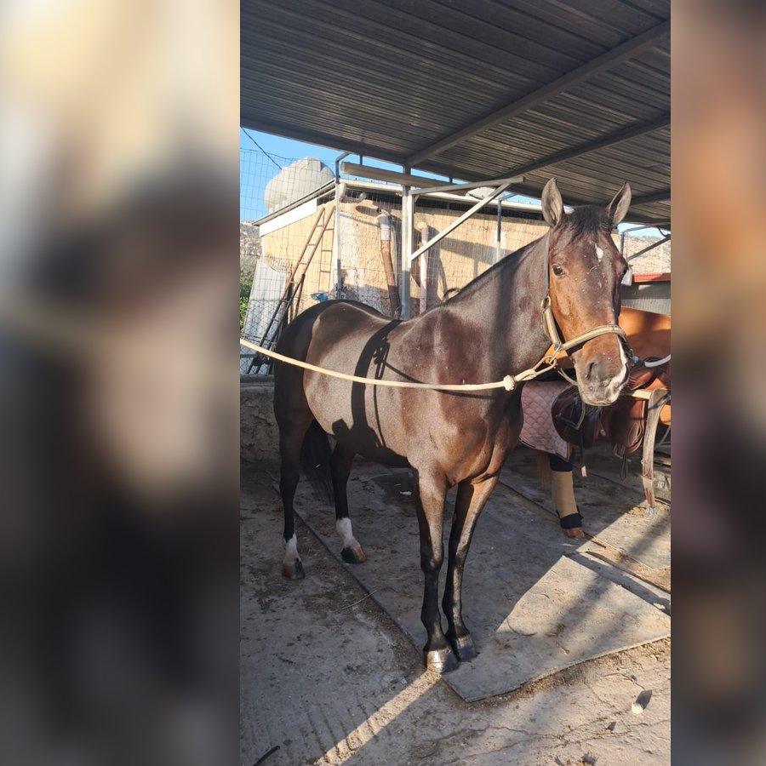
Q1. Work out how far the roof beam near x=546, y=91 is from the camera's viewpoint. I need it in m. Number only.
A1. 3.68

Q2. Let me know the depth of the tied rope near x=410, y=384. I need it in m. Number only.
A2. 2.43

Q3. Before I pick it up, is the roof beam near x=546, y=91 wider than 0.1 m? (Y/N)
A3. N.

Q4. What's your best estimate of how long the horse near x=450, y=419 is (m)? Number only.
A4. 1.99

